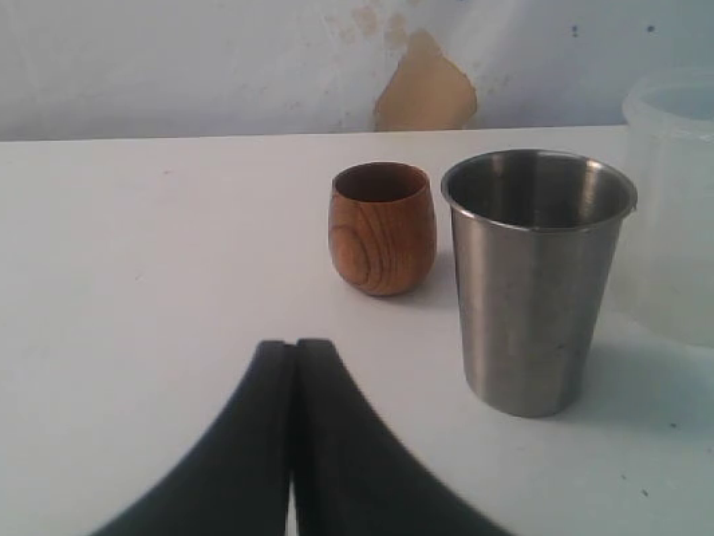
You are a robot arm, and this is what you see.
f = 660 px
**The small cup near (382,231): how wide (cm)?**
The width of the small cup near (382,231) is 6.7 cm.

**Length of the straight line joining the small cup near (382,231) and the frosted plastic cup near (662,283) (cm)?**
The frosted plastic cup near (662,283) lies at a distance from the small cup near (382,231) of about 15.9 cm.

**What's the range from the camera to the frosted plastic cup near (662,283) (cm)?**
Seen from the camera, the frosted plastic cup near (662,283) lies at a depth of 37.8 cm.

